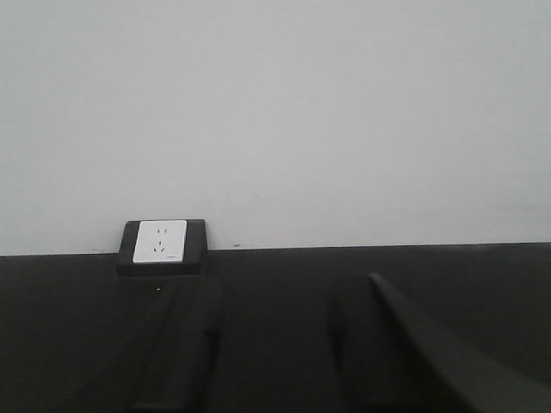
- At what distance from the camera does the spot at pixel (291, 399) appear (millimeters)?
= 492
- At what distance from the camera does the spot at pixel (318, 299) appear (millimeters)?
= 674
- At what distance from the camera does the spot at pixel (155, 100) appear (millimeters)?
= 729
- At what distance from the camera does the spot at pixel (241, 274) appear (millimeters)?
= 749
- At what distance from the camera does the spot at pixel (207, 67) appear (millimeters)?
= 713
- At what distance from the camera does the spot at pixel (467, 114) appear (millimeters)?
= 751
